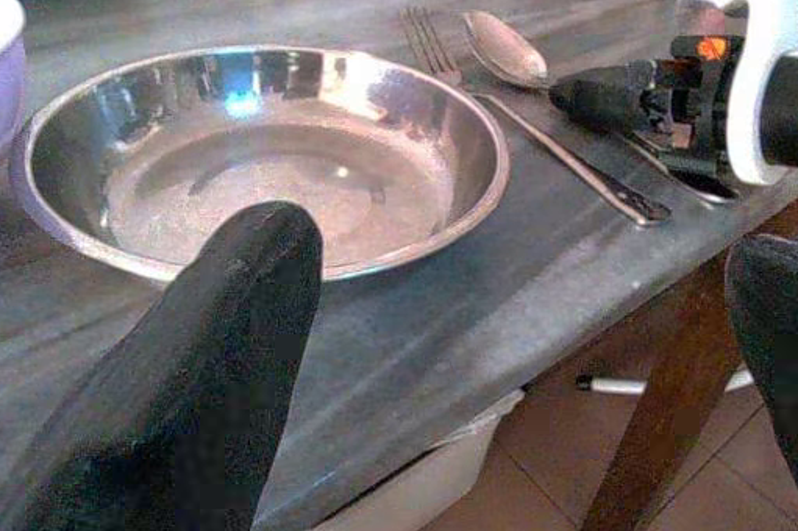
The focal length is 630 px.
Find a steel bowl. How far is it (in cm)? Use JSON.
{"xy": [272, 153], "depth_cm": 25.3}
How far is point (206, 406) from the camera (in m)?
0.063
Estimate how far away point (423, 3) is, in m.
0.459
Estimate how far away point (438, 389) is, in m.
0.183
